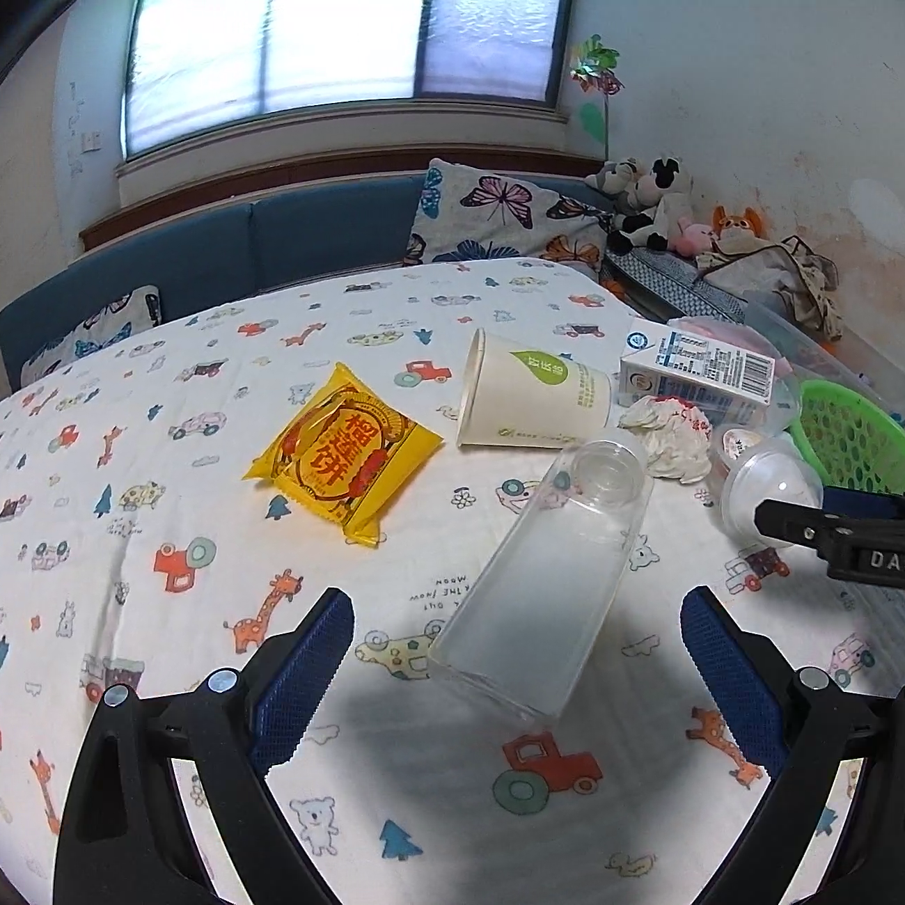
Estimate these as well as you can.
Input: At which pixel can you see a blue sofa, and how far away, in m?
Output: (237, 257), 0.89 m
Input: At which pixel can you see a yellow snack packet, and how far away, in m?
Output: (342, 452), 0.21 m
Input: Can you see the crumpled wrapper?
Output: Yes.
